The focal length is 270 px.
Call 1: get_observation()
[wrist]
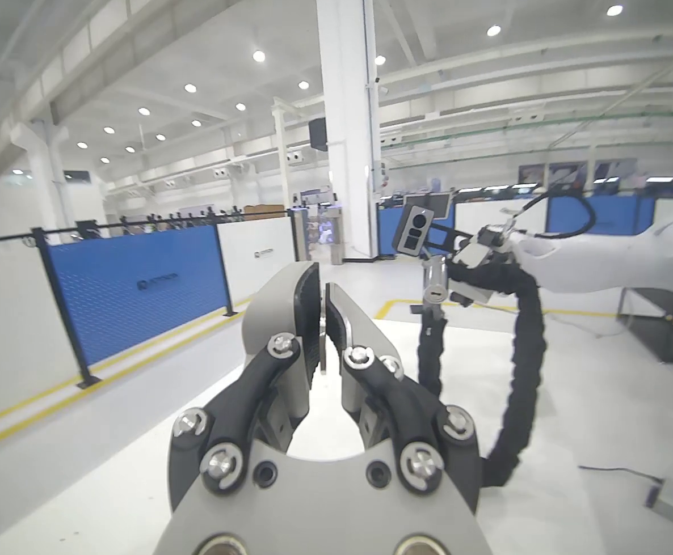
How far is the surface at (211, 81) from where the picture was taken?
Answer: The range from the camera to the surface at (211, 81) is 5.09 meters.
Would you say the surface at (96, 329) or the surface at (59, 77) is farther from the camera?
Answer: Checking the surface at (96, 329) against the surface at (59, 77), the farther from the camera turns out to be the surface at (59, 77).
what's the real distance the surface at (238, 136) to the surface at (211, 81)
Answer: Measured point to point, the surface at (238, 136) and the surface at (211, 81) are 1.10 meters apart.
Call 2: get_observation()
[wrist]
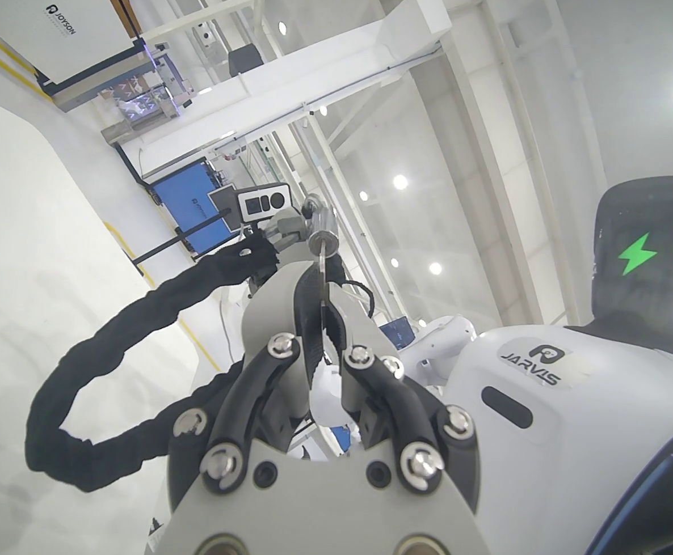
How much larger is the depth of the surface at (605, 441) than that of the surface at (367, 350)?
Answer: The depth gap between the surface at (367, 350) and the farther surface at (605, 441) is 0.14 meters.
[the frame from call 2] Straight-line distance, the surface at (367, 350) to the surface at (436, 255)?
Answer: The estimated distance from the surface at (436, 255) to the surface at (367, 350) is 5.69 meters.
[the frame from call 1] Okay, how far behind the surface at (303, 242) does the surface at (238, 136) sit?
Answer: Relative to the camera, the surface at (238, 136) is deeper than the surface at (303, 242) by 1.93 meters.
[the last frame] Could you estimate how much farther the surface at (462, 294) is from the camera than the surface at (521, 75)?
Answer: The extra depth of the surface at (462, 294) over the surface at (521, 75) is 1.69 meters.
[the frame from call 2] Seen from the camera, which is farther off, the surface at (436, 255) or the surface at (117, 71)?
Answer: Depth comparison of the surface at (436, 255) and the surface at (117, 71): the farther is the surface at (436, 255).
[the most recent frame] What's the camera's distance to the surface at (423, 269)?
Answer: Along the camera's viewing axis, the surface at (423, 269) is 5.81 meters out.
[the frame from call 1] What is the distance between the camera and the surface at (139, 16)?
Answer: The z-distance from the camera to the surface at (139, 16) is 3.80 meters.
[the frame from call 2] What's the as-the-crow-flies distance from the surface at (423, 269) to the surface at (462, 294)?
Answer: The direct distance between the surface at (423, 269) and the surface at (462, 294) works out to 0.90 meters.
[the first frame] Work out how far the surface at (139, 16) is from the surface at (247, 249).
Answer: The direct distance between the surface at (139, 16) and the surface at (247, 249) works out to 4.28 meters.
